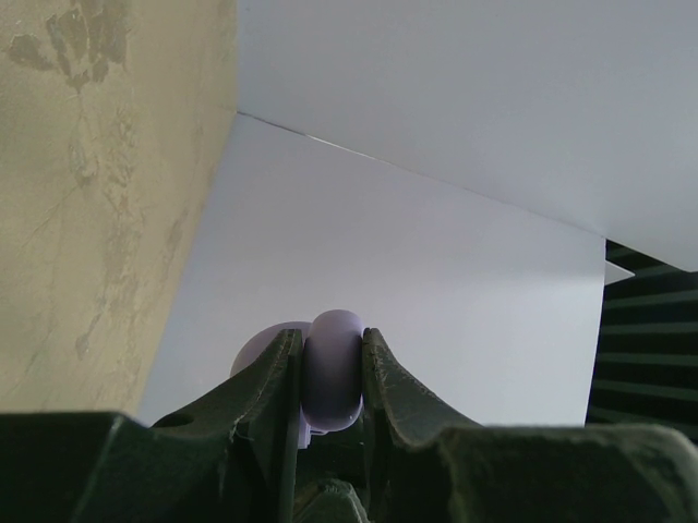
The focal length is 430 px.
Question: How far from the camera would you say the point at (169, 484) is (centimetres)? No need to be exact.
Answer: 5

Question: What's the additional depth of the point at (650, 72) compared with the point at (347, 372) (centimetres)? No need to be exact.
Answer: 44

Question: What is the depth value of the point at (675, 167) (centimetres)? No need to be exact.
Answer: 75

